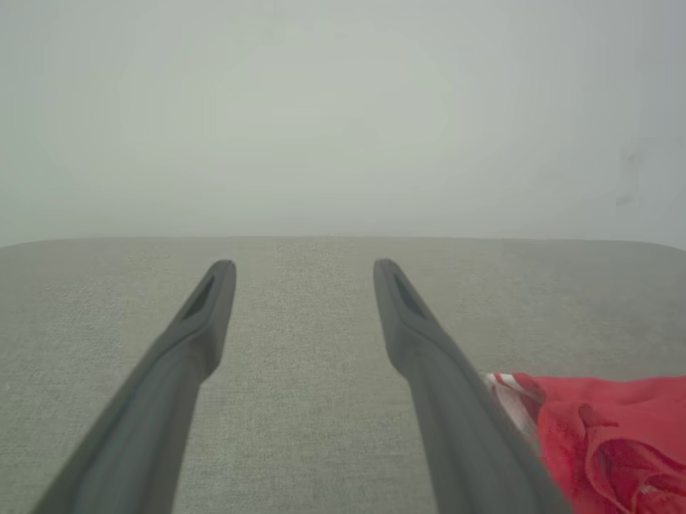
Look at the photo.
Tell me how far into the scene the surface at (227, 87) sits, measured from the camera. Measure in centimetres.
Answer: 53 centimetres
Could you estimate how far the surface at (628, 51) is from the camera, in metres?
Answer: 0.61 metres
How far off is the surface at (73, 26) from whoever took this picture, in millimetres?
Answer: 457 millimetres
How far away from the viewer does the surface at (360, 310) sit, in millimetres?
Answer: 342 millimetres
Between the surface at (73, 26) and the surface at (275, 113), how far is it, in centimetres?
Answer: 31 centimetres
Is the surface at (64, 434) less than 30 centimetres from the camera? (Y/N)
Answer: Y
